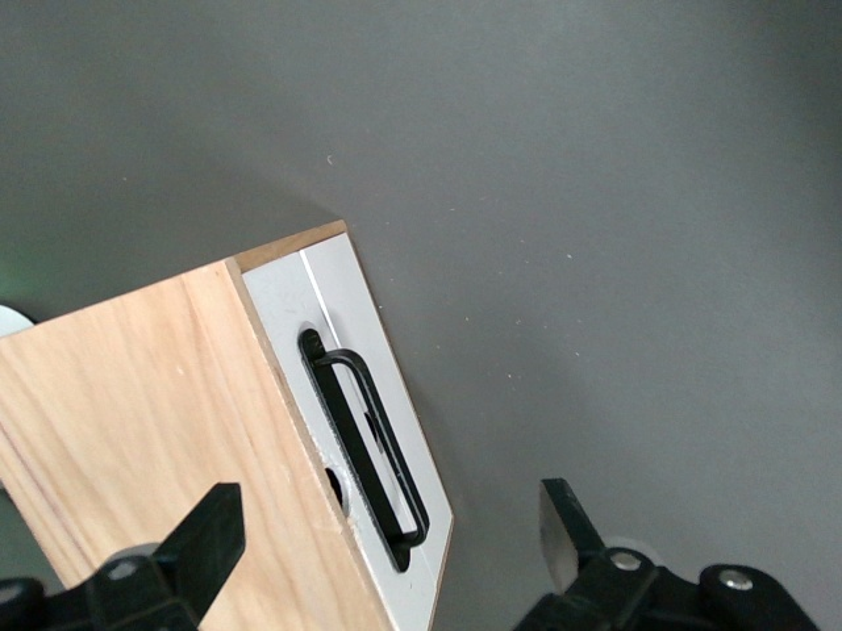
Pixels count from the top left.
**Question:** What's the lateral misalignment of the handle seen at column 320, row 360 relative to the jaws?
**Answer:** left 6.3 centimeters

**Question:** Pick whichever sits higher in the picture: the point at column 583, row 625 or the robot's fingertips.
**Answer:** the robot's fingertips

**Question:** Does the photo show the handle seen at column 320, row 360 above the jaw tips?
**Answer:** yes

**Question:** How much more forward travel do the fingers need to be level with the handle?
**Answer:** 19.3 centimeters

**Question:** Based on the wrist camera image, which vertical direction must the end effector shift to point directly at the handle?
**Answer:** up

